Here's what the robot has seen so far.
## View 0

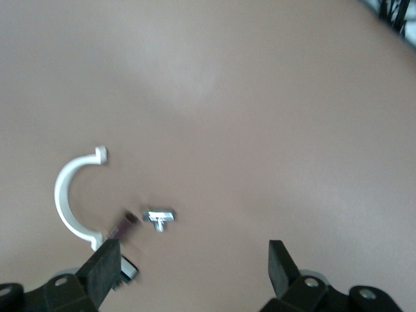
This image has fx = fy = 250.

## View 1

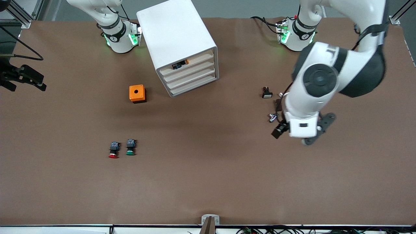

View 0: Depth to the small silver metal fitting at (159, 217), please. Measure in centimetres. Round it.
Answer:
47
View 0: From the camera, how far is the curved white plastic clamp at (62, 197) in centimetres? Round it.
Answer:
49
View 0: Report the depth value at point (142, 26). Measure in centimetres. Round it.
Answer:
46
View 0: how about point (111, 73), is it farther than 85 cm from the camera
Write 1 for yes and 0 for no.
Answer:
0
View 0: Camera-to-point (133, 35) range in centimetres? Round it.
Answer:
46
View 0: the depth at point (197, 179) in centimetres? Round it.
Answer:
47
